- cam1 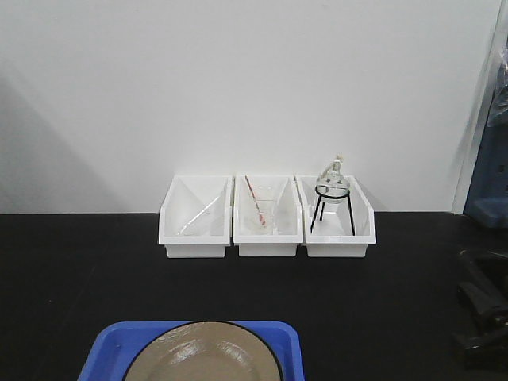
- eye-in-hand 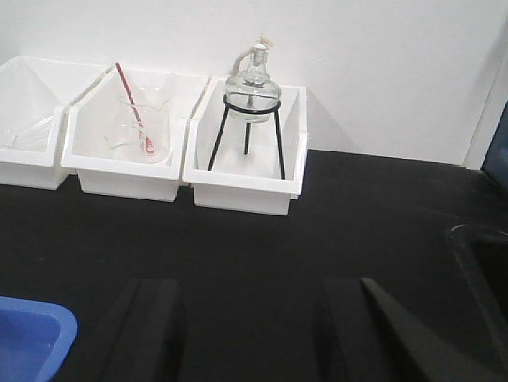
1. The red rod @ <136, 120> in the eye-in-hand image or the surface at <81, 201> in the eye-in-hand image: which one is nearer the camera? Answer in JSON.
{"estimate": "surface at <81, 201> in the eye-in-hand image"}
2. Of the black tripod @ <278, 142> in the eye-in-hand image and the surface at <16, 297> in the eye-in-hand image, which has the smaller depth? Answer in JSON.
{"estimate": "surface at <16, 297> in the eye-in-hand image"}
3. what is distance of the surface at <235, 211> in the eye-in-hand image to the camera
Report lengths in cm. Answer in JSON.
{"estimate_cm": 64.2}
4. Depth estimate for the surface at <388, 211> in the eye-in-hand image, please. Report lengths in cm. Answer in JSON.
{"estimate_cm": 66.9}
